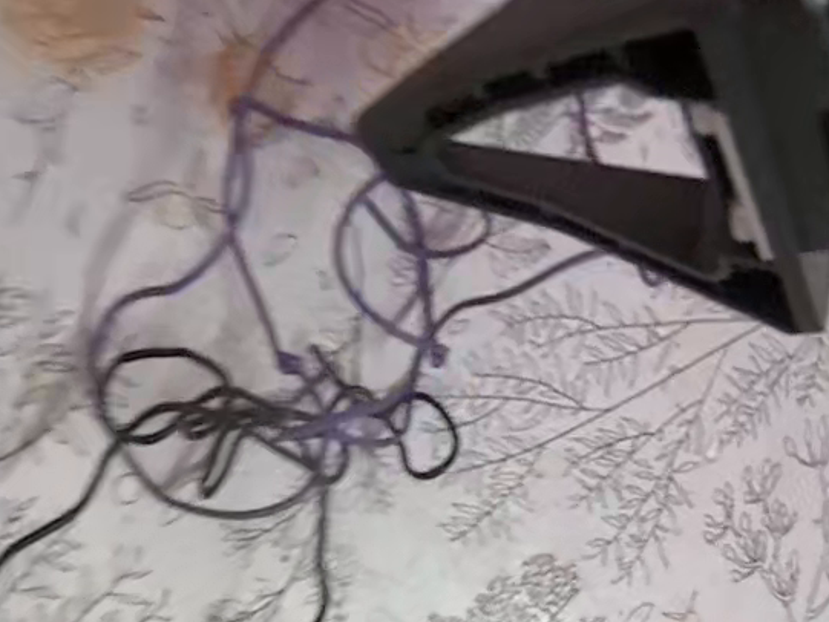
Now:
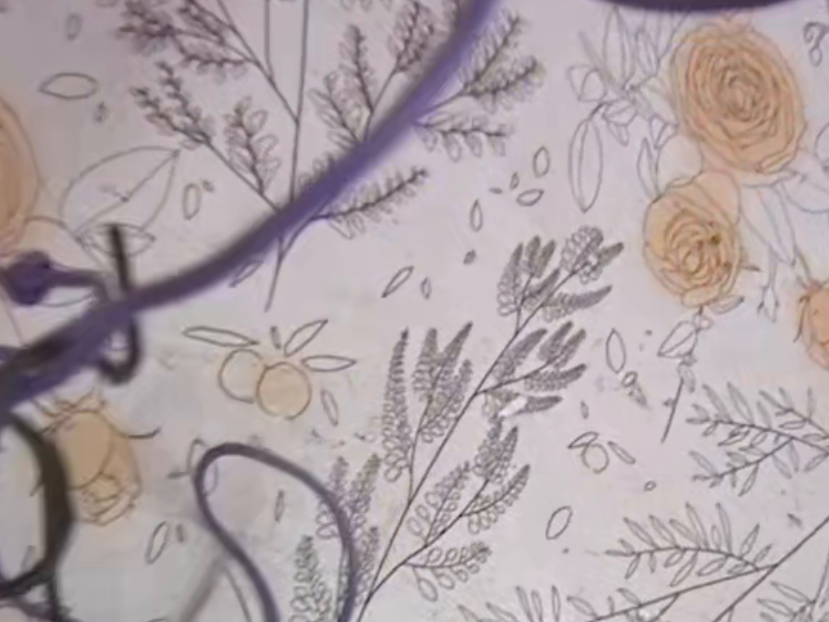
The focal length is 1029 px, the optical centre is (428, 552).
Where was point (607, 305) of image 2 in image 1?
hidden
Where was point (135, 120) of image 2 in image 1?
out of view
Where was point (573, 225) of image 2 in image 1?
out of view
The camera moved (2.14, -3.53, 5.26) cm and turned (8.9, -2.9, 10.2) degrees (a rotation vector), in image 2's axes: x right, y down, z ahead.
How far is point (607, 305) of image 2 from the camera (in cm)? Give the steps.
Match in image 1: hidden, so can't triangulate
Depth by eye: about 22.6 cm
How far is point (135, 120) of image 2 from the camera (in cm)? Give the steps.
Match in image 1: out of view, so can't triangulate
Depth by eye: about 19.5 cm
